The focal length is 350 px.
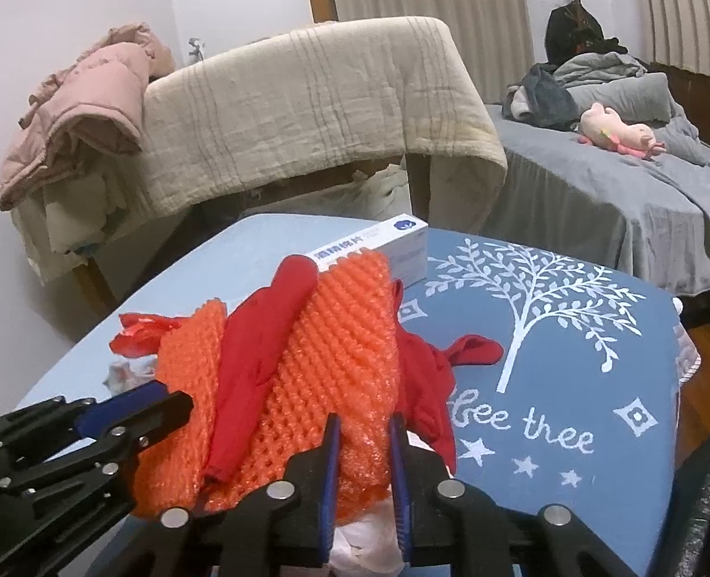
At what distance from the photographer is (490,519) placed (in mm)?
59

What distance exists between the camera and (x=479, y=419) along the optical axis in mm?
183

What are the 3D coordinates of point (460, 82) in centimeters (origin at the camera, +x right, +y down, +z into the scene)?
(17.1, -35.3, 49.4)

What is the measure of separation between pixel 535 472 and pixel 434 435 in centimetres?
6.4

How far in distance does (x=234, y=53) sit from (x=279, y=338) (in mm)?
567

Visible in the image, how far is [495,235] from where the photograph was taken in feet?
3.935

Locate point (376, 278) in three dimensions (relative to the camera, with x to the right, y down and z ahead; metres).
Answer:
(0.012, -0.006, 0.192)

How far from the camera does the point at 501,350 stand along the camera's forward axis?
217mm

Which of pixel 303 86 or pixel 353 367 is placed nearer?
pixel 353 367

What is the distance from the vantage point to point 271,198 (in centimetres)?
220.8

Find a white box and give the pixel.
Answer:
(386,247)

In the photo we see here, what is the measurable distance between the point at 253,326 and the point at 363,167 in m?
2.252

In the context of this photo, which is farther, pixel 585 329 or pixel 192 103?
pixel 192 103

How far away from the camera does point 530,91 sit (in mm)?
1266

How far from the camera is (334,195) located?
1979 millimetres

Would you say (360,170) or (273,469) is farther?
(360,170)

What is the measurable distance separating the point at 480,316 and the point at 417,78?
0.476 metres

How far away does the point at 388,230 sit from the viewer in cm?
27.4
